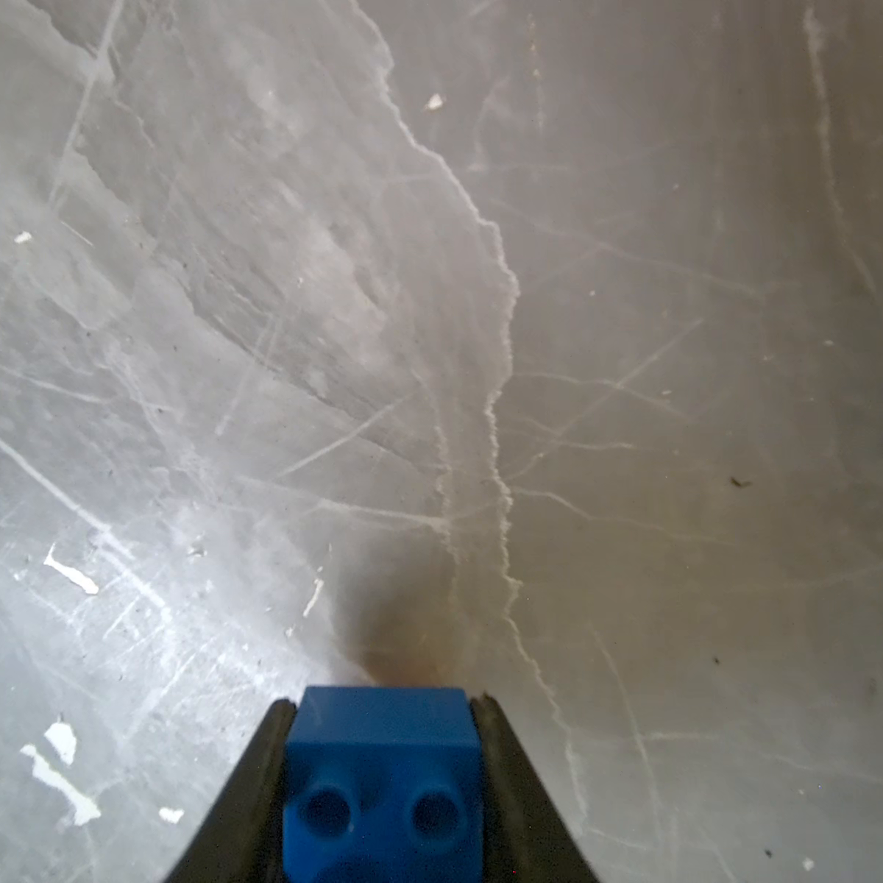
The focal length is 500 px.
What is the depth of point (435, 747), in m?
0.073
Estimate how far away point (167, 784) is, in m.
0.113
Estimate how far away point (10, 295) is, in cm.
10.2
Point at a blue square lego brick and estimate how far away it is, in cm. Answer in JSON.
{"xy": [385, 820], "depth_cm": 7.2}
